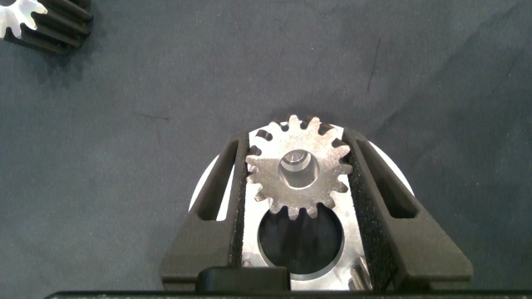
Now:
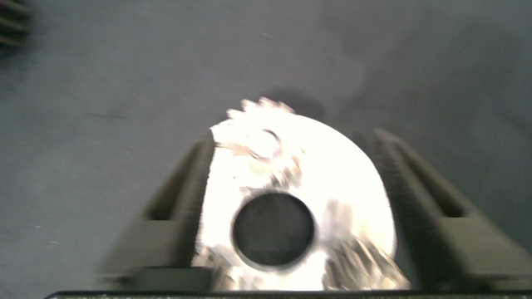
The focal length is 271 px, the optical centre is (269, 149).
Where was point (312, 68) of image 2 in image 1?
[352, 82]
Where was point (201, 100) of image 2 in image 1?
[242, 106]
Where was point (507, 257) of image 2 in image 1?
on the gripper
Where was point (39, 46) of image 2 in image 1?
[96, 48]
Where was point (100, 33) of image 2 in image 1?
[152, 38]
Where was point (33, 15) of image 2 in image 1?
[93, 19]
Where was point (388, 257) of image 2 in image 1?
hidden
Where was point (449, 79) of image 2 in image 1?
[492, 100]
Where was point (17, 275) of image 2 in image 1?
[56, 261]
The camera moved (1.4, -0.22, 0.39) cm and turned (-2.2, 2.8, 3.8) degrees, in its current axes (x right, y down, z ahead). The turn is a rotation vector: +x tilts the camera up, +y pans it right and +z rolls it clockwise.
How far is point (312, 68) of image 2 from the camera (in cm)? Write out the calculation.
Same point in image 1: (352, 82)
Lens distortion: small
With the camera's turn undone = (352, 82) rotated by (2.2, -2.8, -3.8) degrees = (334, 67)
Parallax in x = 334 - 312 = 22 px
Pixels from centre = 334 - 269 = 65 px
Depth = (focal length × move right - pixels from centre × move ahead) / parallax = (271 × 1.4 - 65 × 0.39) / 22 = (379.4 - 25.35) / 22 = 354.05 / 22 = 16.1 cm
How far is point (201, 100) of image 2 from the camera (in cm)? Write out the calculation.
Same point in image 1: (242, 106)
Lens distortion: small
With the camera's turn undone = (242, 106) rotated by (2.2, -2.8, -3.8) degrees = (225, 97)
Parallax in x = 225 - 201 = 24 px
Pixels from centre = 225 - 269 = -44 px
Depth = (focal length × move right - pixels from centre × move ahead) / parallax = (271 × 1.4 - (-44) × 0.39) / 24 = (379.4 - (-17.16)) / 24 = 396.56 / 24 = 16.5 cm
